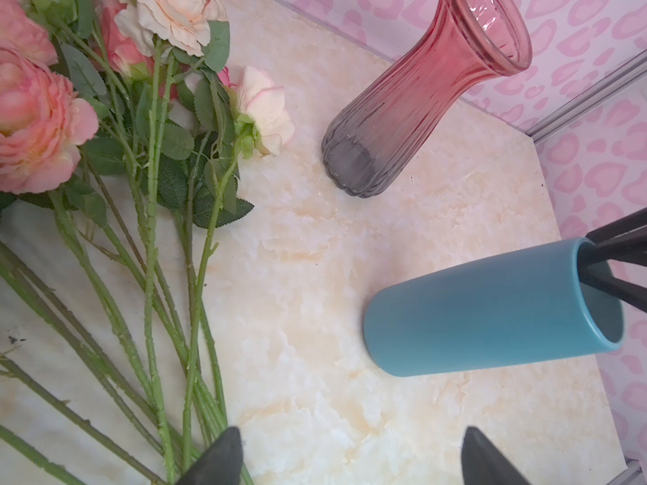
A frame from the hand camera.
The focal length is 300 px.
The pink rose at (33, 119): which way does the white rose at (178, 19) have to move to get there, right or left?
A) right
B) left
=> B)
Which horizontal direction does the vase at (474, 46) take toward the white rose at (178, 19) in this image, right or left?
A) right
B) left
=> B)
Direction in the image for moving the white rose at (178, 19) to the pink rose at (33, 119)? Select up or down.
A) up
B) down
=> B)
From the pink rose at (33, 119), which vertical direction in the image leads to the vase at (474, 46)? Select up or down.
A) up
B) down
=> A)
